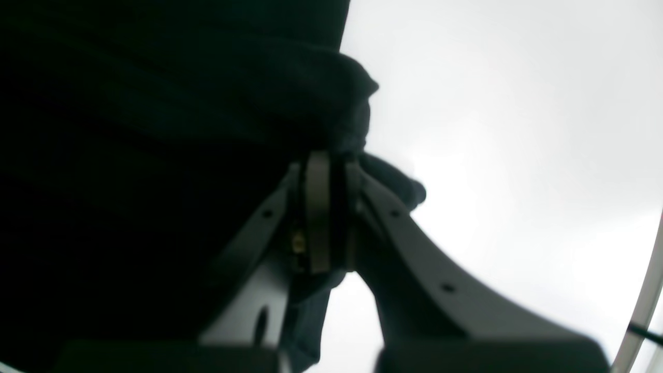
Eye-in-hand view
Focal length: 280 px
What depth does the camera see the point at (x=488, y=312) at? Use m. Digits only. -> 0.049
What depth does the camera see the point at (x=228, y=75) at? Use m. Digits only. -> 0.153
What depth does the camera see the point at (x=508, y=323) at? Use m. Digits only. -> 0.047
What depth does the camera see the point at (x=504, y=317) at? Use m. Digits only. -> 0.048
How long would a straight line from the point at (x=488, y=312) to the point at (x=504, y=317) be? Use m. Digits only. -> 0.003
